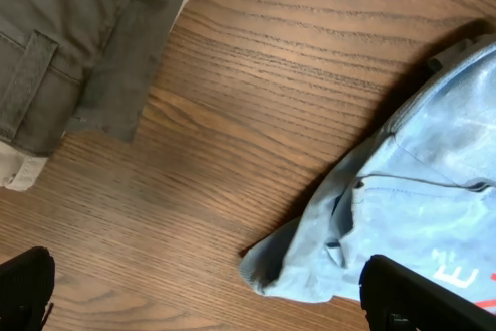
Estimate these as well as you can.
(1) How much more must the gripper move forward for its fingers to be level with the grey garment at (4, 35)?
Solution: Still 2.6 inches.
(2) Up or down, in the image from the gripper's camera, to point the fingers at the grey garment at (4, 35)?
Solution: Up, as the camera sees it.
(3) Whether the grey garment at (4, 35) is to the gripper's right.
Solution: No
